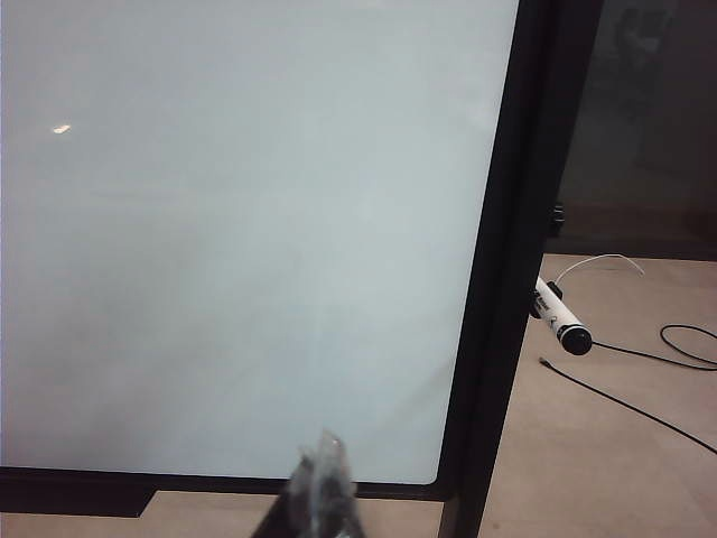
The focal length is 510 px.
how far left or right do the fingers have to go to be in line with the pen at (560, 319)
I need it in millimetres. Right: 111 millimetres
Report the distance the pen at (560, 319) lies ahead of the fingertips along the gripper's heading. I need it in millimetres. 160 millimetres
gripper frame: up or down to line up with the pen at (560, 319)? Down
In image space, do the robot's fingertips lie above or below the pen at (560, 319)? Below
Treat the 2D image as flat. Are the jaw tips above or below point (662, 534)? Above
